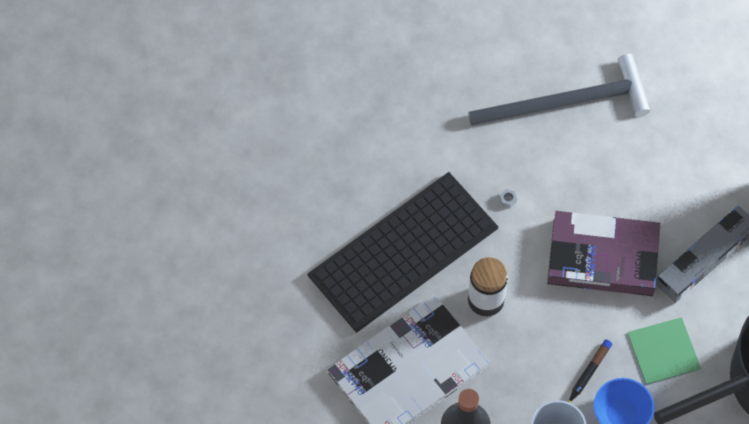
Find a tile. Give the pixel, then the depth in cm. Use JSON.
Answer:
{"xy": [664, 351], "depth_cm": 363.1}

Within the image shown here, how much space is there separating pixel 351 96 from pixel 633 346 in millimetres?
651

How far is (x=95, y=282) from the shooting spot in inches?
145.03

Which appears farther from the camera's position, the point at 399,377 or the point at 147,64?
the point at 147,64

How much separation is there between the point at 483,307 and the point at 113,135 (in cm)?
70.5

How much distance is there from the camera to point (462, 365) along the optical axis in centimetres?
360.5

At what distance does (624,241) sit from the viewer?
144.96 inches

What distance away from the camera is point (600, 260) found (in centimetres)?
366.8

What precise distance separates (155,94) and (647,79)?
84.7 centimetres

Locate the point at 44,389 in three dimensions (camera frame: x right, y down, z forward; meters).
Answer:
(-0.532, 0.285, 3.604)

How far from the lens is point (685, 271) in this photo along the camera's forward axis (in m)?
3.654

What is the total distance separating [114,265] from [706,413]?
0.997m

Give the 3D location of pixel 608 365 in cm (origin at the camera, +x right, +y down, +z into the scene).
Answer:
(37.9, 24.8, 362.4)

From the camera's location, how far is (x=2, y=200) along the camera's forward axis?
147.48 inches

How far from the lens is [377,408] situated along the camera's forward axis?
11.724 feet

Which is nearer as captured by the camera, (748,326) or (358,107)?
(748,326)

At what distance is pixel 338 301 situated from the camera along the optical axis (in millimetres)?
3655

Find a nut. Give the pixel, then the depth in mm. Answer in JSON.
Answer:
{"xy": [511, 195], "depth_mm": 3745}

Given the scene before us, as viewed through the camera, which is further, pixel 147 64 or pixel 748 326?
pixel 147 64
